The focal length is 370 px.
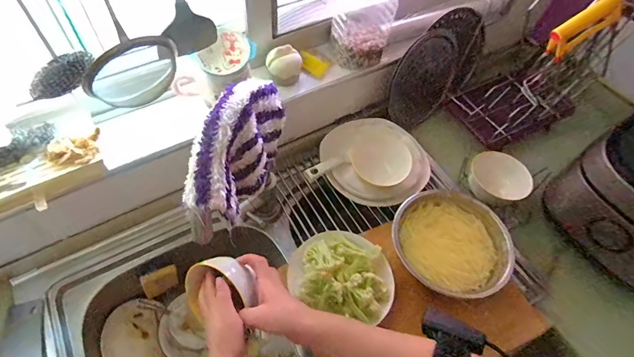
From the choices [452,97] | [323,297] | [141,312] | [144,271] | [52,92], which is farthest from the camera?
[452,97]

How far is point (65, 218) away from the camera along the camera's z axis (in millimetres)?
616

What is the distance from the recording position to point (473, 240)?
0.689 metres

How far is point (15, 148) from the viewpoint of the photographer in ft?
1.622

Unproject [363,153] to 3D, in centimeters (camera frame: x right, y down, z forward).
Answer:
(8.9, -4.9, 74.5)

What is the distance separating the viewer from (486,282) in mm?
633

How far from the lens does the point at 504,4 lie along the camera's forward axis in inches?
35.53

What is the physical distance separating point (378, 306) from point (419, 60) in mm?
528

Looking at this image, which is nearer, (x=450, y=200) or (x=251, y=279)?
(x=251, y=279)

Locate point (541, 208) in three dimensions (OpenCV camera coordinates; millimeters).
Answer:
(419, 56, 746)

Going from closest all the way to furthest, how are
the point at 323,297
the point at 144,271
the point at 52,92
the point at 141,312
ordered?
1. the point at 52,92
2. the point at 323,297
3. the point at 144,271
4. the point at 141,312

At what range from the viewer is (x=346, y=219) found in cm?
73.9

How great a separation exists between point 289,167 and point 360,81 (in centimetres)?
24.1

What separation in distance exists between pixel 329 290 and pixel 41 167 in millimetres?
485

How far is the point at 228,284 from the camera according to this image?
0.462 meters

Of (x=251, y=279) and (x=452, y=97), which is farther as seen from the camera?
(x=452, y=97)

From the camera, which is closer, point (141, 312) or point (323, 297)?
point (323, 297)

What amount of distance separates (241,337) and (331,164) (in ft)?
1.331

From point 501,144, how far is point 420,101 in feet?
0.648

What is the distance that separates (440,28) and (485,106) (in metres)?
0.198

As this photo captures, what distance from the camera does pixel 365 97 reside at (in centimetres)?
82.7

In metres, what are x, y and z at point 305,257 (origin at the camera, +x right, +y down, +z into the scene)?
(-0.021, 0.136, 0.640)

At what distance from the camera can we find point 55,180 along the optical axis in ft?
1.738
